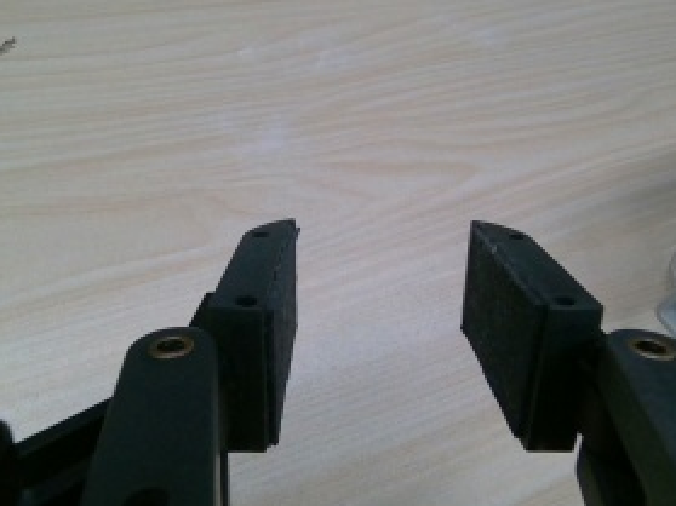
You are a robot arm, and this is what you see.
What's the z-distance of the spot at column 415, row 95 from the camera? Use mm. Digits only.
280

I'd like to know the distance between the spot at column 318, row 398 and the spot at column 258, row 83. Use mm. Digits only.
170

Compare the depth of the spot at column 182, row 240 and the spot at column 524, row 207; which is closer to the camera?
spot at column 182, row 240

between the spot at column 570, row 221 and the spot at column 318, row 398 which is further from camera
spot at column 570, row 221

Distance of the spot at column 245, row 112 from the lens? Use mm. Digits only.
253

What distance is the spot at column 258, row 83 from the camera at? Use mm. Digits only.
269

